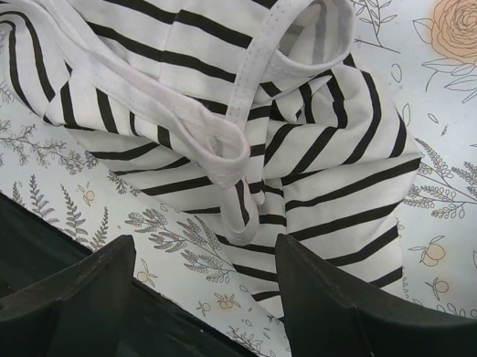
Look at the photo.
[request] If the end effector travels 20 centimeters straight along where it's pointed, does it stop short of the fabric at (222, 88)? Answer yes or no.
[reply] No.
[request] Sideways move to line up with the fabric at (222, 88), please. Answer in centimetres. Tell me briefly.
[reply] 0.8 centimeters to the right, approximately.
